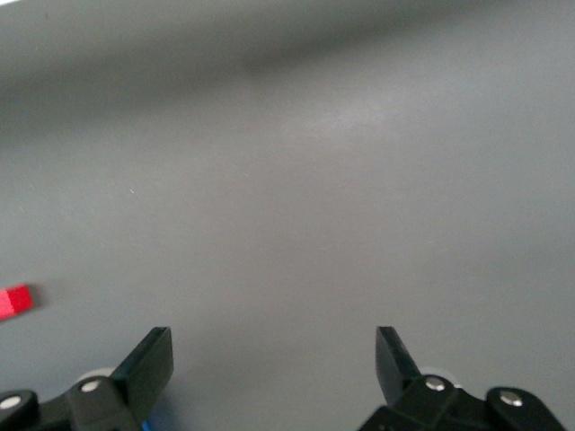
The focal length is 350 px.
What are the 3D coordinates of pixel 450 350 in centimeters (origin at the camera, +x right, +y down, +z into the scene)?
(25.5, 21.2, 54.7)

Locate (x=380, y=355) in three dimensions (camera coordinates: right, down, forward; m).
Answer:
(0.037, 0.057, 0.142)

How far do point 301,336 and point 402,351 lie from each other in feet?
1.419

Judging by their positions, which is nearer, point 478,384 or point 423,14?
point 423,14

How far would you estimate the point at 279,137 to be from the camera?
1.706ft

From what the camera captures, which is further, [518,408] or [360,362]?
[360,362]

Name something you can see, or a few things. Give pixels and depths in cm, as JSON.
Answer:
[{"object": "red cube", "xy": [16, 302], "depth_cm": 51.5}]

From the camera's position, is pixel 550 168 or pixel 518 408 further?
pixel 550 168

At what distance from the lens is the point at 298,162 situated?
0.525 metres

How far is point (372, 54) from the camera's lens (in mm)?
513

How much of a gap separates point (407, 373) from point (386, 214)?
1.439 feet

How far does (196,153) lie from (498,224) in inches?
18.58

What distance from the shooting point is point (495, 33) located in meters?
0.513

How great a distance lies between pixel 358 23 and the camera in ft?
1.674

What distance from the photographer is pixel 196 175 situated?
1.700 ft

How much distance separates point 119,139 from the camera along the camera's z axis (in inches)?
20.16

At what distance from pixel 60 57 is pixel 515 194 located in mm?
711

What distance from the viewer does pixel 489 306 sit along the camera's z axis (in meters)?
0.538
